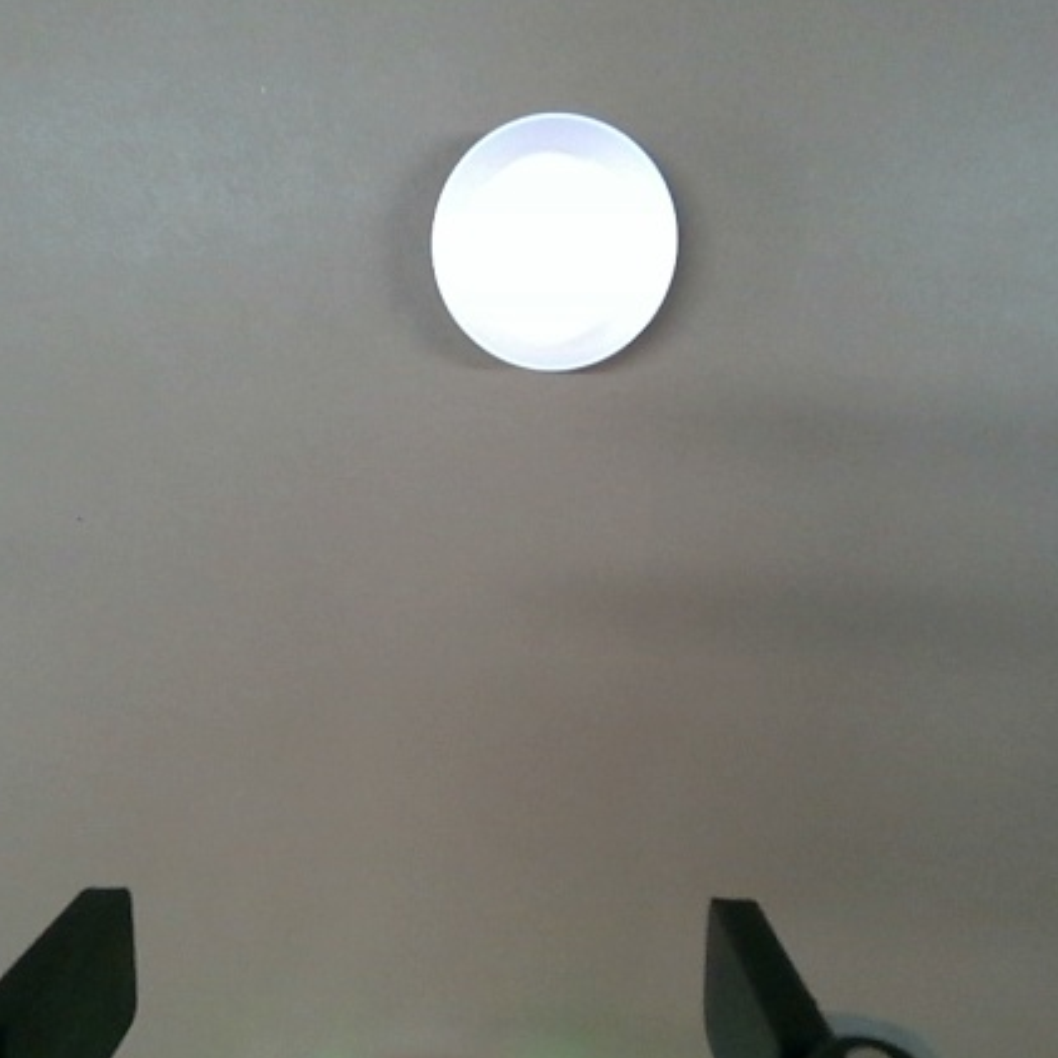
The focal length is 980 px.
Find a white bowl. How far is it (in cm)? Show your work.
Position in the image: (554, 239)
Opposite edges: (554, 114), (554, 373)
Span in pixels = 373 - 114 = 259 px
Physical span ≈ 12.4 cm
Distance from the camera = focal length × physical span / span in pixels = 980 × 12.4 / 259 = 46.9 cm
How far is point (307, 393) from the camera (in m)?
0.545
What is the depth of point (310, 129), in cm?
50.5
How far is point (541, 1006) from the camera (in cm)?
65.8
